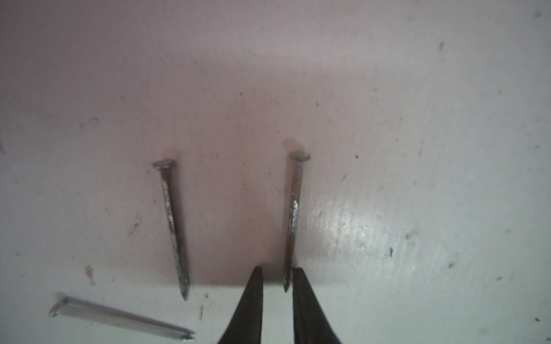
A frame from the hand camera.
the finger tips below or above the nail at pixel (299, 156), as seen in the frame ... below
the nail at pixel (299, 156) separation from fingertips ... 6 cm
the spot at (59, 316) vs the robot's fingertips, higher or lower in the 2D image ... lower
